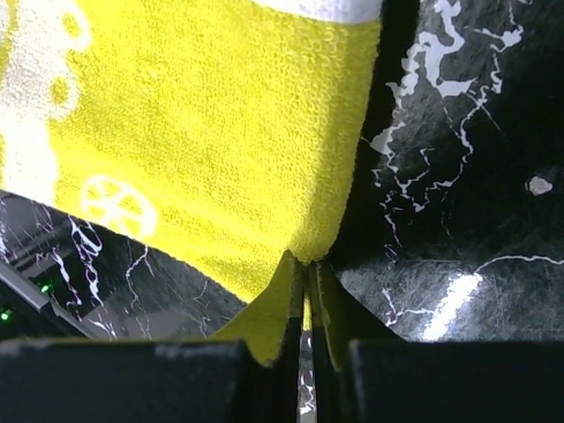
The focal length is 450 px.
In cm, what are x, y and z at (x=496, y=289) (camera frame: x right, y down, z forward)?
(5.6, 2.1, 11.5)

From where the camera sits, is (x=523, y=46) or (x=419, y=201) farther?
(x=419, y=201)

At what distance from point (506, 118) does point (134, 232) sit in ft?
0.423

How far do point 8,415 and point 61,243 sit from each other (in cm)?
28.6

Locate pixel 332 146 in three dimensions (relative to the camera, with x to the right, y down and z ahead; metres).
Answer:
(0.012, -0.015, 0.107)

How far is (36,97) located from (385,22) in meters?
0.114

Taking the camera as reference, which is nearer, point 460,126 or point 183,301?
point 460,126

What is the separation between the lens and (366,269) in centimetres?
14.0

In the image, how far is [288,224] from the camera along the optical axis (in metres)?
0.128

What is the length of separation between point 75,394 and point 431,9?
0.088 m

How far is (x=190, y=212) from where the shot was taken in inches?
5.83

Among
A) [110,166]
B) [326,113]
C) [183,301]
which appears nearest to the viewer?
[326,113]

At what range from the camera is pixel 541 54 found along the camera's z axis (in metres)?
0.080

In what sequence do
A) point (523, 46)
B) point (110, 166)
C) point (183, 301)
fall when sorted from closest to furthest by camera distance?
point (523, 46)
point (110, 166)
point (183, 301)

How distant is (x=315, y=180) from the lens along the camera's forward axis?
0.373 feet

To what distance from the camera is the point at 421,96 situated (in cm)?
9.8

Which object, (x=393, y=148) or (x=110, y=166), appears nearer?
(x=393, y=148)

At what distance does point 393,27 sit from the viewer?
0.094 m

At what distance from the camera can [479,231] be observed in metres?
0.108

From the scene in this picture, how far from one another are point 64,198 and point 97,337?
22.6 centimetres

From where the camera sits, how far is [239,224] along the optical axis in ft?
0.460

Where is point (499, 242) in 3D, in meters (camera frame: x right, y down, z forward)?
(0.053, 0.008, 0.107)
